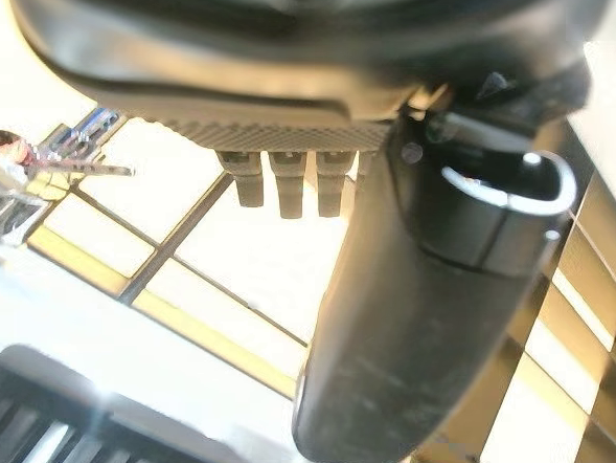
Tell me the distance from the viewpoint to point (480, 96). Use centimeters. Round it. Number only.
5
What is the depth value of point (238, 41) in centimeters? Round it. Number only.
5
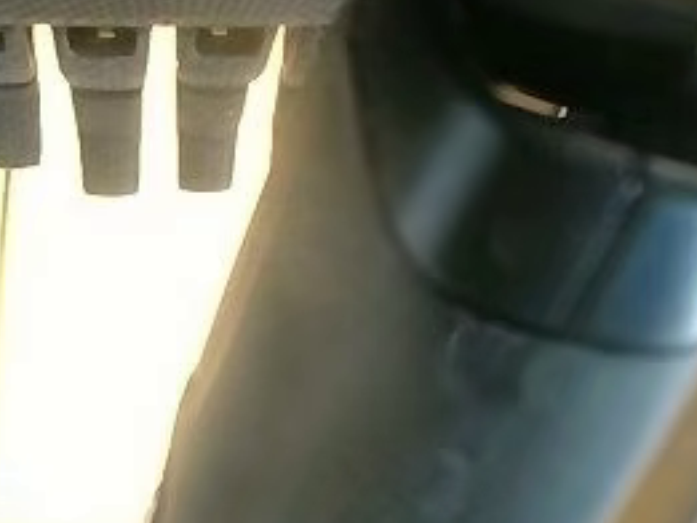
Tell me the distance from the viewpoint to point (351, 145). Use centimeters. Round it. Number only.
5
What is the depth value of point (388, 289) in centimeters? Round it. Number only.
6
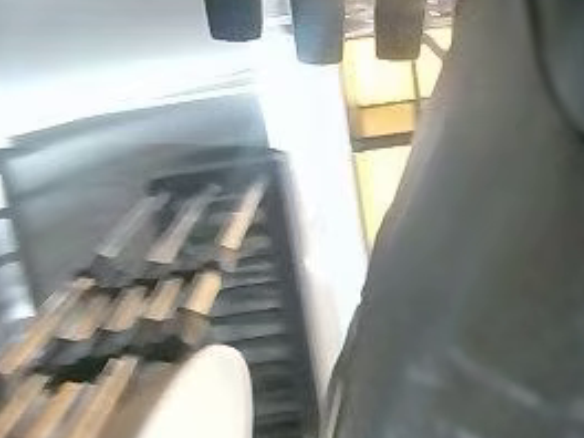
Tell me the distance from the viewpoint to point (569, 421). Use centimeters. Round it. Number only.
7
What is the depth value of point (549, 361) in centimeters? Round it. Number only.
6
